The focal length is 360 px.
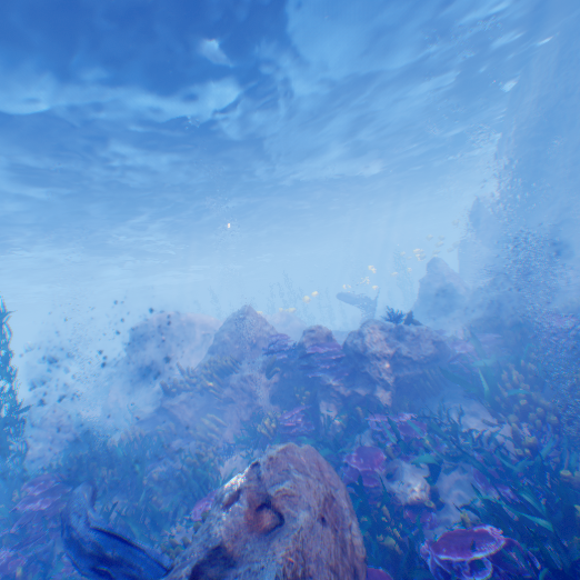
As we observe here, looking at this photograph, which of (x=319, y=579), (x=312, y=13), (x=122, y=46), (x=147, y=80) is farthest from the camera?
(x=147, y=80)

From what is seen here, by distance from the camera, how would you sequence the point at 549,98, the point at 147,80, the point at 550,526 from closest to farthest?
the point at 550,526 < the point at 147,80 < the point at 549,98

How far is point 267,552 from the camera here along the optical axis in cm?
409

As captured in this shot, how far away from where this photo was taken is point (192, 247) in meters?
37.8

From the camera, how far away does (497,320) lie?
12.3 m

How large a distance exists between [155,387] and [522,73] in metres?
24.5

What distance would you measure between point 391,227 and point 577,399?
50705mm

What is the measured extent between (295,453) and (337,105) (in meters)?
15.2

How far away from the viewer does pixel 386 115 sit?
18210 millimetres

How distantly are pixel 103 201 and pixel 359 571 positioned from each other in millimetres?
21417

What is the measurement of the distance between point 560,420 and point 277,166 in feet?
59.7

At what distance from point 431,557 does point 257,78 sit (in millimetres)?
14077

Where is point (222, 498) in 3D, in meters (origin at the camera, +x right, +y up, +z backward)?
(-0.96, -2.88, -5.12)

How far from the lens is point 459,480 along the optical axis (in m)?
7.56

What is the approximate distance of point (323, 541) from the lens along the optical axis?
14.8 feet

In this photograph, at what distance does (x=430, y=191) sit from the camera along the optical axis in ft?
127

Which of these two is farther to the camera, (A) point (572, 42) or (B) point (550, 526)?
(A) point (572, 42)

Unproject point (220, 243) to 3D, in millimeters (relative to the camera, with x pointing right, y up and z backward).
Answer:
(-7965, 5326, -39484)

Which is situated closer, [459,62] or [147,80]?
[147,80]

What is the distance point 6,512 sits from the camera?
8.49 meters

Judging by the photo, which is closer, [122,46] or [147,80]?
[122,46]

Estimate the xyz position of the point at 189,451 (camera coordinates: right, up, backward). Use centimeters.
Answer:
(-288, -453, -1023)

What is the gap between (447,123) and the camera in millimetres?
21371
